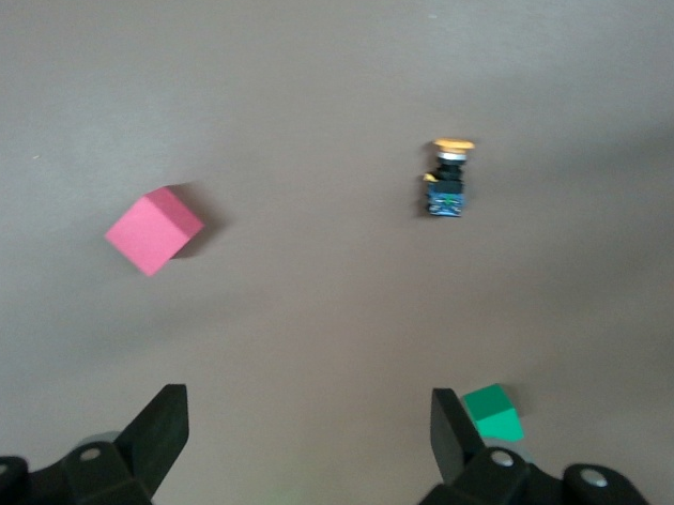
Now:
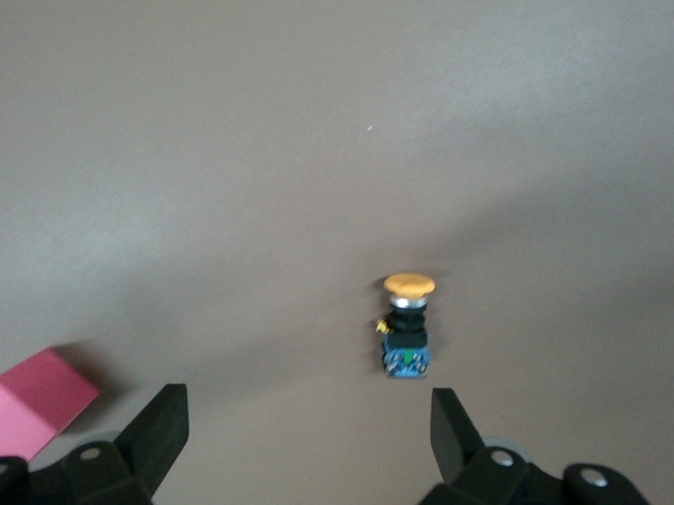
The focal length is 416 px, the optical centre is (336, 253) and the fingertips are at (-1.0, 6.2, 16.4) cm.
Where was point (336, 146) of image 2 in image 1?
[405, 30]
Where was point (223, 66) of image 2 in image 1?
out of view
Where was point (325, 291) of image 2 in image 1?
[386, 150]
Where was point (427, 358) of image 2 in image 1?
[463, 203]
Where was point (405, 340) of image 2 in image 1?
[447, 187]
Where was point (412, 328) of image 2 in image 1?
[454, 178]
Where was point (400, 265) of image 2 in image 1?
[446, 132]
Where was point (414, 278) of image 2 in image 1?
[457, 140]
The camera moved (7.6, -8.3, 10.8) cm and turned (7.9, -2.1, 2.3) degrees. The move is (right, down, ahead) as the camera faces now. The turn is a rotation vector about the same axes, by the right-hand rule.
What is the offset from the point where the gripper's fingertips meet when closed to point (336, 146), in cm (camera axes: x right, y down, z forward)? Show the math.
Match in image 1: (405, 30)
Lens distortion: small
With the camera's turn undone = (405, 30) rotated by (-7.9, 2.1, -2.3) degrees = (409, 95)
Shift in x = 409 − 336 = 73 px
Pixels from centre = 409 − 336 = 73 px
Depth = (focal length × move right − pixels from centre × move ahead) / shift = (416 × 7.6 − 73 × 10.8) / 73 = (3161.6 − 788.4) / 73 = 2373.2 / 73 = 32.5 cm
Right of the camera = (x − centre x) × depth / focal length = (336 − 336) × 32.5 / 416 = 0.0 cm
Down from the camera = (y − centre y) × depth / focal length = (146 − 253) × 32.5 / 416 = -8.4 cm
Offset = (right, down, depth) − fingertips = (0.0, -8.4, 32.5) − (-1.0, 6.2, 16.4) = (1.0, -14.6, 16.1) cm
Between the fingers? no
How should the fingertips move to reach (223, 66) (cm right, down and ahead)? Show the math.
Match in image 1: out of view, so can't triangulate
Depth by eye ≈ 31.3 cm
Right of the camera ≈ -8.6 cm
Down from the camera ≈ -14.2 cm
Offset = (right, down, depth) − fingertips = (-8.6, -14.2, 31.3) − (-1.0, 6.2, 16.4) = (-7.6, -20.4, 14.9) cm
Between the fingers? no
